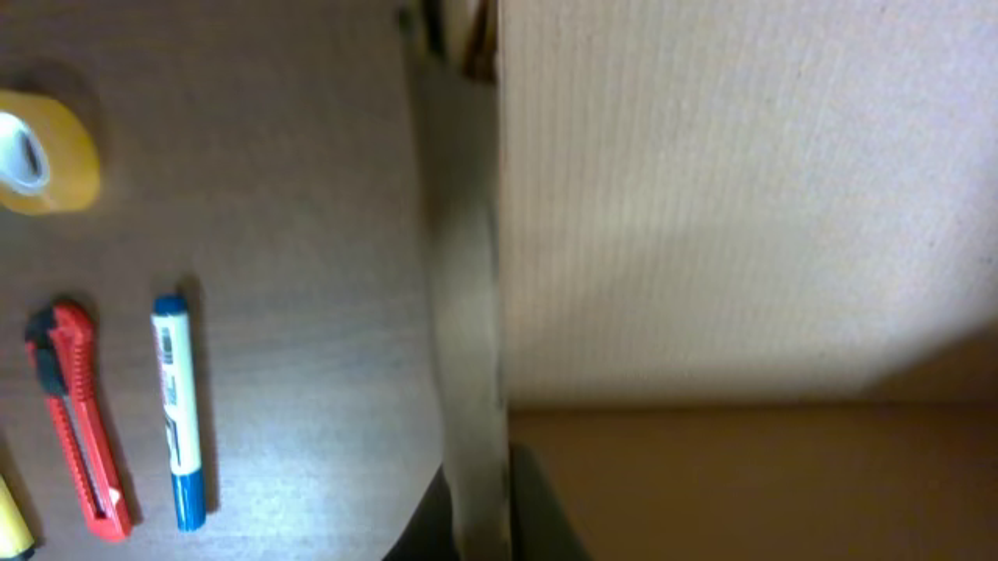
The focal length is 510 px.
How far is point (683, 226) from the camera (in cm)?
12.0
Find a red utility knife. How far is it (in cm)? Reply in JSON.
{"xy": [60, 326], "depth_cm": 27.0}
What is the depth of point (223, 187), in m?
0.249
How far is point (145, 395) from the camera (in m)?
0.284
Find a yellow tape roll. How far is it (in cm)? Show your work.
Location: (50, 169)
Endpoints: (49, 98), (49, 212)
Apparent span = 212 − 98 = 114 px
Real span ≈ 5.5 cm
Distance from the camera = focal length × real span ÷ apparent span = 510 × 5.5 ÷ 114 = 24.6 cm
